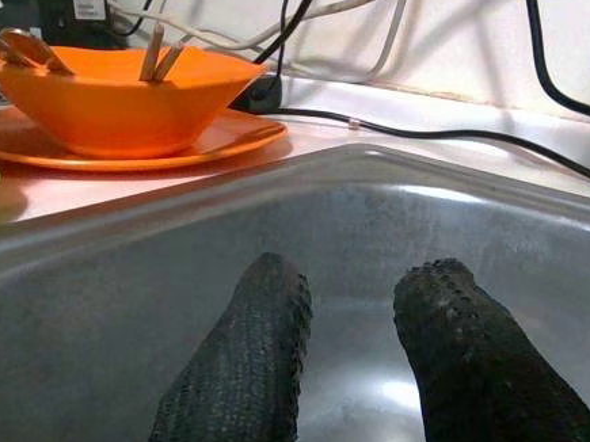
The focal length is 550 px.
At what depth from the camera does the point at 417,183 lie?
1.175ft

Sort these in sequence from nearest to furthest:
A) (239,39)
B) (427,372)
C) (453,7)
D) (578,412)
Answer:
(578,412) → (427,372) → (453,7) → (239,39)

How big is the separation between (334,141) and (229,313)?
37.8 cm

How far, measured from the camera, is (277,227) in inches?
13.11

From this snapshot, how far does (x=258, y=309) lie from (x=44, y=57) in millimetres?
256

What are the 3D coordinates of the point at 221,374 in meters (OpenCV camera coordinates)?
(-0.009, 0.019, 0.066)

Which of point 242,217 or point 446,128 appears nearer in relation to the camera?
point 242,217

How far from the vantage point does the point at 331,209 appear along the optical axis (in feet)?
1.153

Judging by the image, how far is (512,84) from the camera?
0.424 m

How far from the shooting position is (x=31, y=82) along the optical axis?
29.1 cm

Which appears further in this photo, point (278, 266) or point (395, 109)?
point (395, 109)

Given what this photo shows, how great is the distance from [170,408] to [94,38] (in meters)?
0.708

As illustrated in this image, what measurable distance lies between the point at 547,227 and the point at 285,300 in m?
0.281

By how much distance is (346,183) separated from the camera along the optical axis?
358mm

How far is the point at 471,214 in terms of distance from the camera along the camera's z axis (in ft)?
1.129

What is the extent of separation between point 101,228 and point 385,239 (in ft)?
0.594

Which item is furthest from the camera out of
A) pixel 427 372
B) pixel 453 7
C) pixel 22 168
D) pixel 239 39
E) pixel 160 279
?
pixel 239 39

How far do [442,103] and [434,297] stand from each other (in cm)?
40.4

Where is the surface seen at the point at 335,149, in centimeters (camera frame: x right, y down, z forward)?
(3.0, -5.3, 40.9)

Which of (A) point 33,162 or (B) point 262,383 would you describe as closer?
(B) point 262,383

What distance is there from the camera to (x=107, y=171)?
0.339 meters

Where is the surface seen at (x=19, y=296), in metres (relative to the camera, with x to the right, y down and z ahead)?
(-0.113, 0.031, 0.226)

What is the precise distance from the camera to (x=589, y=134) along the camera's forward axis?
1.272ft
